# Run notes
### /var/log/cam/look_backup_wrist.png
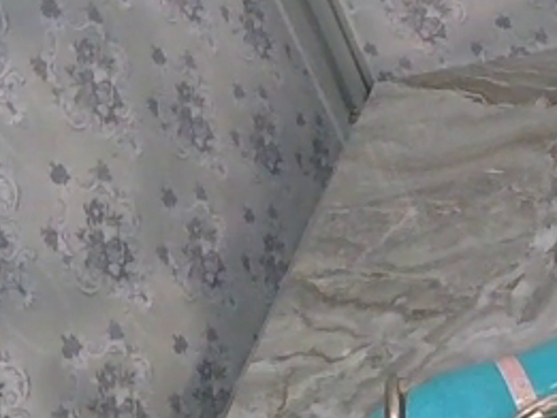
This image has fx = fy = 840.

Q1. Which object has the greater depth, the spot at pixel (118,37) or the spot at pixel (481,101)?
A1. The spot at pixel (481,101).

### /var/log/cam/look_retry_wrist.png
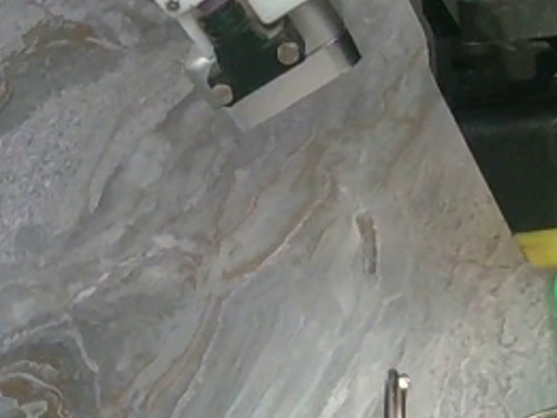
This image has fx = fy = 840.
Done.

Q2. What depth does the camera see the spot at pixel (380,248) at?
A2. 27.9 centimetres.

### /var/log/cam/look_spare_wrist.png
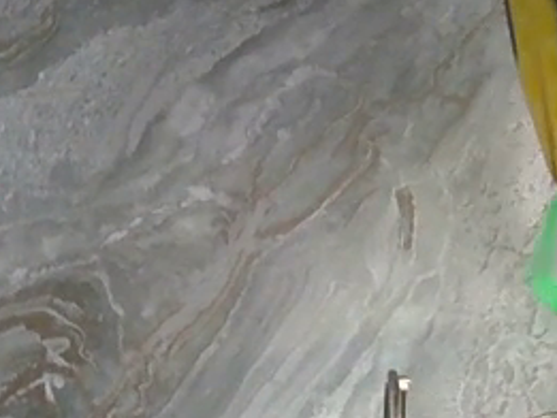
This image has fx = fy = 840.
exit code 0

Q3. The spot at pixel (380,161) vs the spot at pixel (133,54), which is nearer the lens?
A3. The spot at pixel (380,161).

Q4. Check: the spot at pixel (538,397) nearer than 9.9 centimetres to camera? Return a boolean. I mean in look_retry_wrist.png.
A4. False

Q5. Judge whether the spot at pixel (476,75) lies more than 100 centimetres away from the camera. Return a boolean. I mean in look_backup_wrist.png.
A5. False

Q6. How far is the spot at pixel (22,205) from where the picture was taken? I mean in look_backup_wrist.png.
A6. 41.7 centimetres.

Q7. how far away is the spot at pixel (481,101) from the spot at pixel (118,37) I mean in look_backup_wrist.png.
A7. 25.9 centimetres.

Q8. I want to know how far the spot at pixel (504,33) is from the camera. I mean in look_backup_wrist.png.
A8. 64.4 centimetres.

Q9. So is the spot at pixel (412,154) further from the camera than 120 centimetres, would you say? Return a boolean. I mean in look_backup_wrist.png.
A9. False

